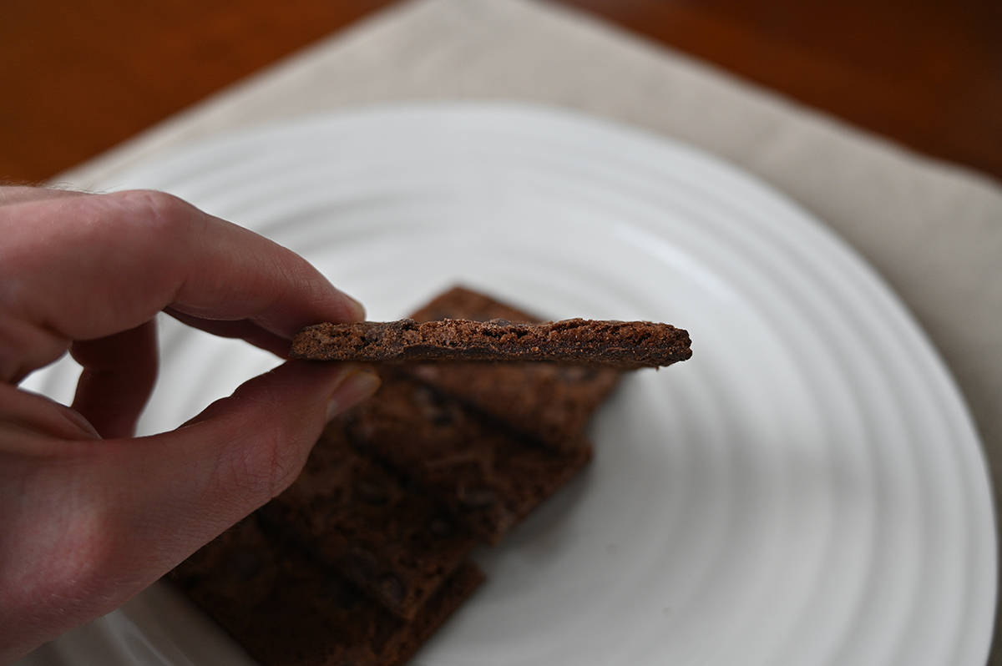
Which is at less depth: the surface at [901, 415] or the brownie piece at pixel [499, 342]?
the brownie piece at pixel [499, 342]
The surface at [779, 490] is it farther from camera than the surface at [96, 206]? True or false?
true
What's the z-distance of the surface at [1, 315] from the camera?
6.9 in
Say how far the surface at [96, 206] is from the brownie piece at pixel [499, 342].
3.2 in
